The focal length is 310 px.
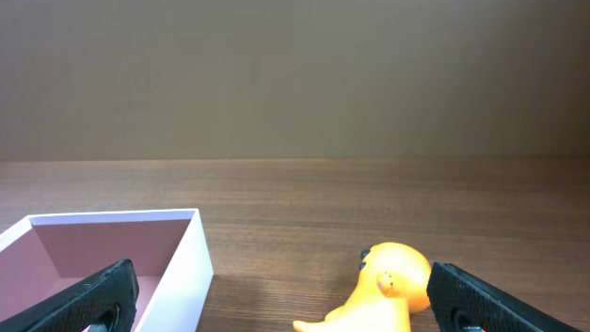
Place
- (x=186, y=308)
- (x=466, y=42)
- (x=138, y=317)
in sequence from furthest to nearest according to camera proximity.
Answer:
(x=466, y=42)
(x=138, y=317)
(x=186, y=308)

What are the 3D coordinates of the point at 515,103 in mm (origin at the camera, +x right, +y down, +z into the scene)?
(403, -114, 559)

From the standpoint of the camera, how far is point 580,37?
0.502 meters

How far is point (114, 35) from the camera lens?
57.0cm

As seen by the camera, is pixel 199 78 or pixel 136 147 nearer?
pixel 199 78

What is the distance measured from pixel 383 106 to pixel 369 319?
441 mm

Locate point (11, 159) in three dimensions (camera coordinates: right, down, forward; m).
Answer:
(-0.692, -0.016, 0.729)

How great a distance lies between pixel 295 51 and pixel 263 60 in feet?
0.204

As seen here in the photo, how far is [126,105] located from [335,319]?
610mm

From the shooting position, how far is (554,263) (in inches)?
13.59

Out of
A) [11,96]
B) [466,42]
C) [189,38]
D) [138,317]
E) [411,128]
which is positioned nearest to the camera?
[138,317]

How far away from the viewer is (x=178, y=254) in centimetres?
25.8

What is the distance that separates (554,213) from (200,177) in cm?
57.2

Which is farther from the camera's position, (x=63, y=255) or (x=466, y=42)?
(x=466, y=42)

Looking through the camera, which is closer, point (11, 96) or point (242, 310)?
point (242, 310)

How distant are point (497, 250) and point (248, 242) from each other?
0.307m

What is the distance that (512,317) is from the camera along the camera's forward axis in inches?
2.51

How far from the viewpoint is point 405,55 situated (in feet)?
1.770

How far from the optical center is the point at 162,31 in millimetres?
559

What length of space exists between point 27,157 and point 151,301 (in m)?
0.755

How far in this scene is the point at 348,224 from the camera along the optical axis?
43.1 cm

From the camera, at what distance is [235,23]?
0.540 meters

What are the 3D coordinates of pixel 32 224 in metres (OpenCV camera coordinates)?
(-0.280, 0.062, 0.319)
